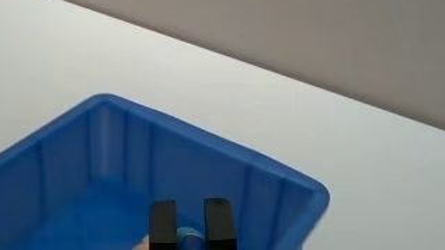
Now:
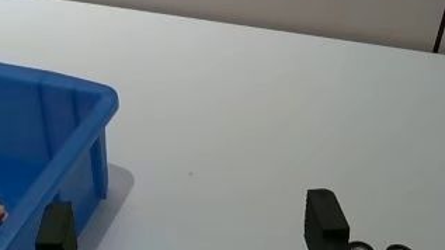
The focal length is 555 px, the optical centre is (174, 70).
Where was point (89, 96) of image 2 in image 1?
[299, 188]
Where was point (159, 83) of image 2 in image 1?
[342, 174]
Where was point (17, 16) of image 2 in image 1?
[201, 72]
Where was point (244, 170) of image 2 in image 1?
out of view
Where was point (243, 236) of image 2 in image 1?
out of view
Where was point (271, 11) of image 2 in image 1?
out of view
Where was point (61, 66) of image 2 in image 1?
[243, 134]
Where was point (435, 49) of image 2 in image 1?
out of view
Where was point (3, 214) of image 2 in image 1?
out of view
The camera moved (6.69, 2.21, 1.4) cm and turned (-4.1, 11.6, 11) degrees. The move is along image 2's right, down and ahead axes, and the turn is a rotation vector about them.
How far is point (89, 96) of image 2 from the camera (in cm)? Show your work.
Match in image 1: (299, 188)
Lens distortion: small
Without the rotation = (299, 188) rotated by (4.1, -11.6, -11) degrees = (200, 130)
Parallax in x = 200 - 89 = 111 px
Pixels from centre = 200 - 174 = 26 px
Depth = (focal length · move right - pixels from centre · move ahead) / parallax = (555 · 6.69 - 26 · 1.4) / 111 = (3712.95 - 36.4) / 111 = 3676.55 / 111 = 33.1 cm
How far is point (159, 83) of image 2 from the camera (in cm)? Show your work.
Match in image 1: (342, 174)
Lens distortion: small
Without the rotation = (342, 174) rotated by (4.1, -11.6, -11) degrees = (237, 108)
Parallax in x = 237 - 159 = 78 px
Pixels from centre = 237 - 174 = 63 px
Depth = (focal length · move right - pixels from centre · move ahead) / parallax = (555 · 6.69 - 63 · 1.4) / 78 = (3712.95 - 88.2) / 78 = 3624.75 / 78 = 46.5 cm
